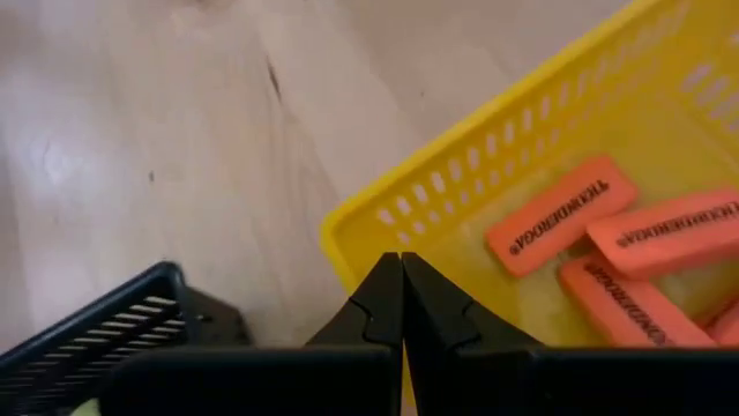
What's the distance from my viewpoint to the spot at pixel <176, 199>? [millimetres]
205 millimeters
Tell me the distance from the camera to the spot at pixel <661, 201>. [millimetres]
138 millimeters
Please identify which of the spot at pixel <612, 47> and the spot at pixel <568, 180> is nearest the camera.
the spot at pixel <612, 47>
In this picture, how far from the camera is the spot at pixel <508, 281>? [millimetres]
146 millimeters
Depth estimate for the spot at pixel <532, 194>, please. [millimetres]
150 millimeters
